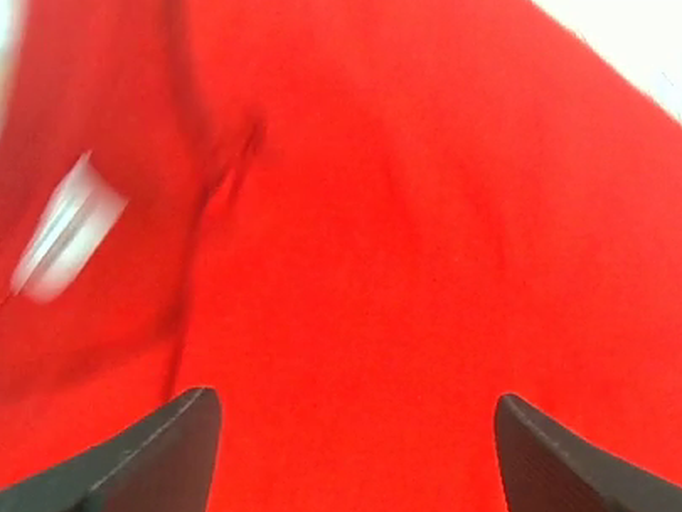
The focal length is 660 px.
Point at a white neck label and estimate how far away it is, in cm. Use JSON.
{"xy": [68, 229], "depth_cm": 18.2}
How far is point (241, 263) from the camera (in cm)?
21.9
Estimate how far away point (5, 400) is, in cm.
20.9
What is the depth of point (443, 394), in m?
0.261
